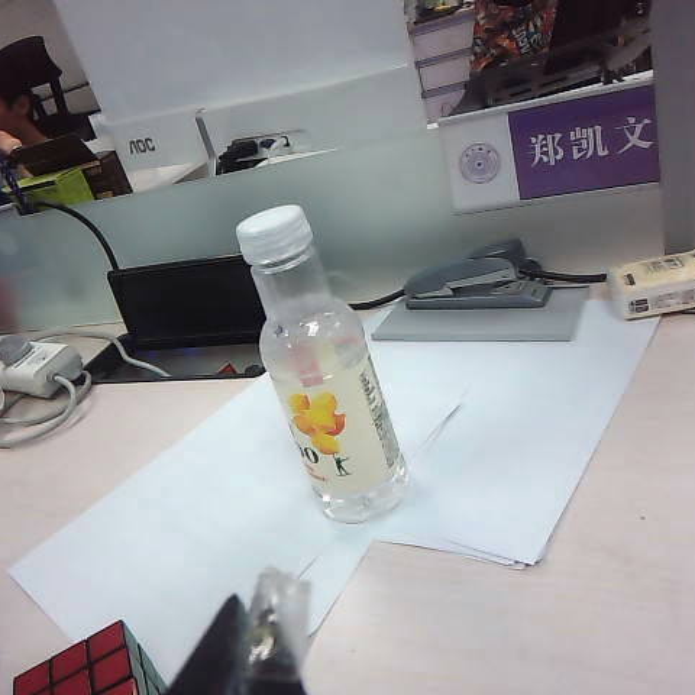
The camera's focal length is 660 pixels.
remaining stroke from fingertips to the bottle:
10.1 inches.
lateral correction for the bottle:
0.3 inches right.
